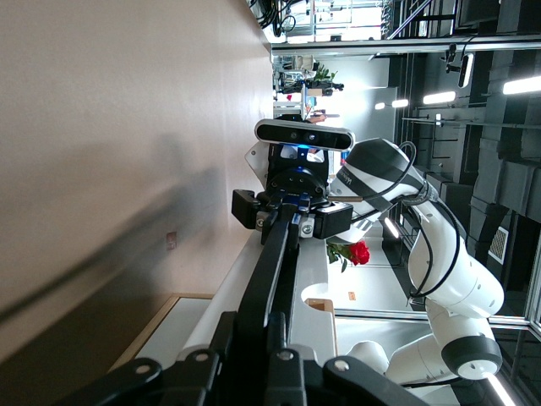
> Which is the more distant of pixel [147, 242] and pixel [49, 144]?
pixel [147, 242]
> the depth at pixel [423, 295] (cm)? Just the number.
54.9
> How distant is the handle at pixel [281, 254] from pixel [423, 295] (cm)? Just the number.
44.8
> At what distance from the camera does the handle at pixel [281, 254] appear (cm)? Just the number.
19.7
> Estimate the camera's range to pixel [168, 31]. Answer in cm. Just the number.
40.0
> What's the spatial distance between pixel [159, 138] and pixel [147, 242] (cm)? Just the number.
12.2
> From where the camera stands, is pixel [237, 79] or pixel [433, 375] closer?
pixel [433, 375]
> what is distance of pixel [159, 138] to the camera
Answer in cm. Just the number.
38.4
